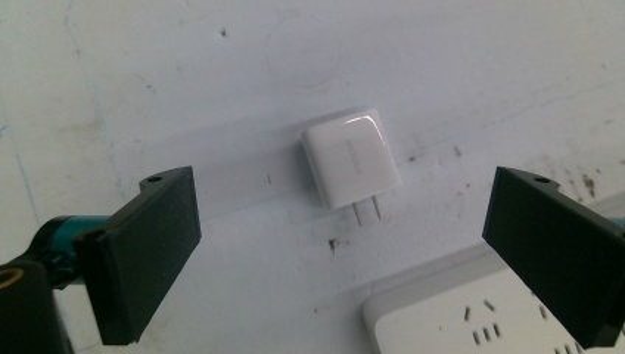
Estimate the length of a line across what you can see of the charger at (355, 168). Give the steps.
Actual span ~ 4.5 cm
Edge pixels: (315, 183), (392, 156)
Span in the image = sqrt((392 - 315)**2 + (183 - 156)**2) = 82 px
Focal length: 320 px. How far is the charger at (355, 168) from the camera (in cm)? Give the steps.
Depth = focal length * actual span / span in the image = 320 * 4.5 / 82 = 17.6 cm
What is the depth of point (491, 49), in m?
0.219
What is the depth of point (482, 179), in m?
0.212
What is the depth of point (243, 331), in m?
0.193
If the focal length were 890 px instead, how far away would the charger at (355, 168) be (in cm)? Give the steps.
Depth = focal length * actual span / span in the image = 890 * 4.5 / 82 = 48.8 cm
